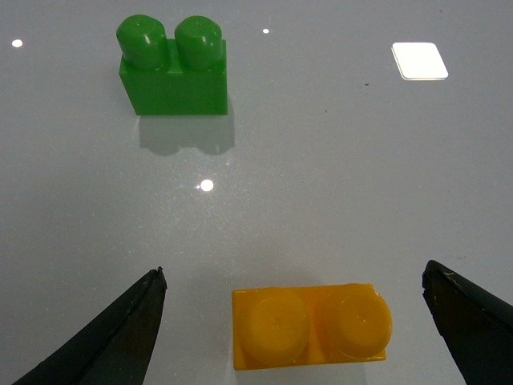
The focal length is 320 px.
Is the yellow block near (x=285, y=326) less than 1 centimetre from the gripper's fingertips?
Nope
